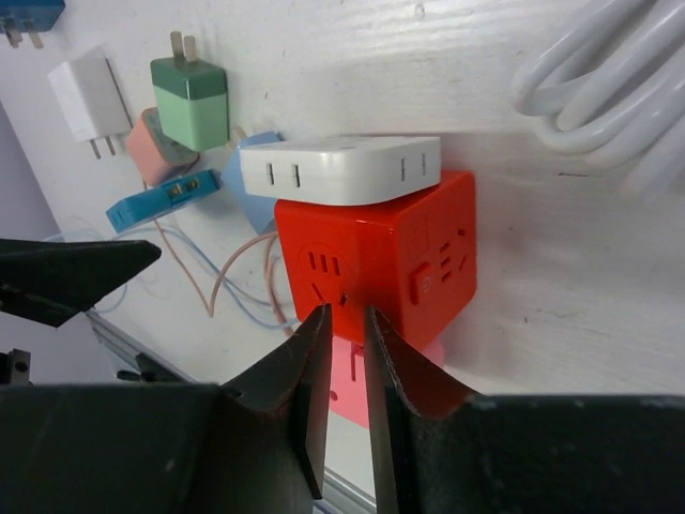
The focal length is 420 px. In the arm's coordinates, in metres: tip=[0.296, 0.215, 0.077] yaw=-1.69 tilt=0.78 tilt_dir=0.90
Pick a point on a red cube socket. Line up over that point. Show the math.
Red cube socket: pixel (398, 256)
Going straight down, the gripper lands at: (443, 249)
Error right in the picture ≈ 0.014 m (measured in the arm's xy plane; from this camera angle, the point appears left of the landing spot)
Error up in the picture ≈ 0.024 m
Picture right, in the arm's axes = (cos(yaw), sin(yaw)) = (cos(-1.69), sin(-1.69)) = (-0.119, -0.993)
Picture up, in the arm's axes = (-sin(yaw), cos(yaw)) = (0.993, -0.119)
Move = error right × picture right + error up × picture up = 0.014 × (-0.119, -0.993) + 0.024 × (0.993, -0.119) = (0.022, -0.017) m
New position = tip + move = (0.296, 0.215) + (0.022, -0.017) = (0.318, 0.198) m
Length of the move = √(0.022² + (-0.017)²) = 0.028 m
Lined up before moving (within 0.02 m)? 0.028 ≥ 0.02, so no
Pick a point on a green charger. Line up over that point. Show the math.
Green charger: pixel (191, 90)
Going straight down, the gripper lands at: (443, 249)
Error right in the picture ≈ -0.145 m
Error up in the picture ≈ 0.061 m
Picture right, in the arm's axes = (cos(yaw), sin(yaw)) = (cos(-1.69), sin(-1.69)) = (-0.119, -0.993)
Picture up, in the arm's axes = (-sin(yaw), cos(yaw)) = (0.993, -0.119)
Move = error right × picture right + error up × picture up = -0.145 × (-0.119, -0.993) + 0.061 × (0.993, -0.119) = (0.078, 0.137) m
New position = tip + move = (0.296, 0.215) + (0.078, 0.137) = (0.374, 0.352) m
Length of the move = √(0.078² + 0.137²) = 0.158 m
Lined up before moving (within 0.02 m)? 0.158 ≥ 0.02, so no
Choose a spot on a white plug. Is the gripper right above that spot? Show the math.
White plug: pixel (336, 170)
Going straight down, the gripper lands at: (443, 249)
Error right in the picture ≈ -0.001 m
Error up in the picture ≈ 0.052 m
Picture right, in the arm's axes = (cos(yaw), sin(yaw)) = (cos(-1.69), sin(-1.69)) = (-0.119, -0.993)
Picture up, in the arm's axes = (-sin(yaw), cos(yaw)) = (0.993, -0.119)
Move = error right × picture right + error up × picture up = -0.001 × (-0.119, -0.993) + 0.052 × (0.993, -0.119) = (0.052, -0.005) m
New position = tip + move = (0.296, 0.215) + (0.052, -0.005) = (0.348, 0.210) m
Length of the move = √(0.052² + (-0.005)²) = 0.052 m
Lined up (within 0.02 m)? 0.052 ≥ 0.02, so no
